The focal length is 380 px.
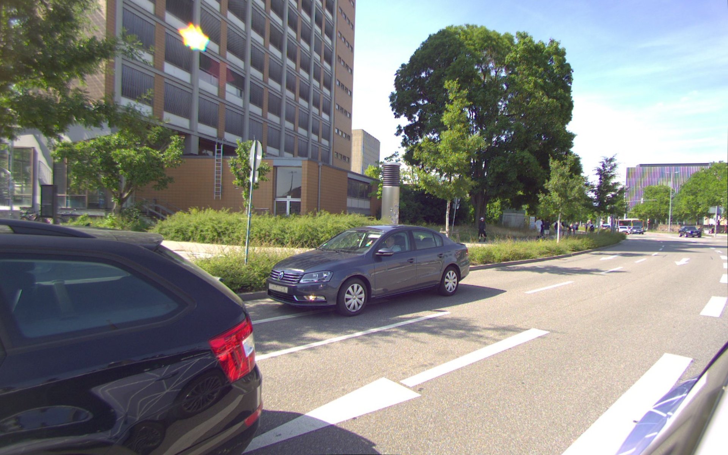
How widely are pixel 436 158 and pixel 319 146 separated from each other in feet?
138

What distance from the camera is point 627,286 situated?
9.39 metres

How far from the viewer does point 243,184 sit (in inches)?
761

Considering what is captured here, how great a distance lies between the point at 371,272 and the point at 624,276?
30.3ft

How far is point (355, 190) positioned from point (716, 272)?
939 inches

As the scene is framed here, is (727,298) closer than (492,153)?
Yes

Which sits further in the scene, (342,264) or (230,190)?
(230,190)

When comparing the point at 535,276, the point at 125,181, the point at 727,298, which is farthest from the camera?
the point at 125,181

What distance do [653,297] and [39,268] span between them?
10.0 meters

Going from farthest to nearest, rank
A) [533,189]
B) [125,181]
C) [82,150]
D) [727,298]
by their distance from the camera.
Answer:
[533,189], [125,181], [82,150], [727,298]

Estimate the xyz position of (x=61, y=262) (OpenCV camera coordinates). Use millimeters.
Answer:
(-1292, 163, 1635)

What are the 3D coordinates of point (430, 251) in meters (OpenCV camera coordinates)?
(1.42, 0.54, 7.47)

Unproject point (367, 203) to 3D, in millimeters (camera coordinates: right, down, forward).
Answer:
(832, -1784, 35593)

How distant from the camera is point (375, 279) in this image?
6.40 m

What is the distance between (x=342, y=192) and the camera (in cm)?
2979

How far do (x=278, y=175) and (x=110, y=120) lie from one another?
20145 millimetres

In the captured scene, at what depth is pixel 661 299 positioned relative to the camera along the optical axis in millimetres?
7810

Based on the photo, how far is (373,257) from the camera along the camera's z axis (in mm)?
6492

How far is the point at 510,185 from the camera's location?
100 ft

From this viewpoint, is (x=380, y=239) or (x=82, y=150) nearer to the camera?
(x=380, y=239)

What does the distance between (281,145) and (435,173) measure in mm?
33301

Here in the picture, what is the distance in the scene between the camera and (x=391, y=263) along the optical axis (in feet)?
21.9

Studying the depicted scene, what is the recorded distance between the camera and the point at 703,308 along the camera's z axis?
694 centimetres
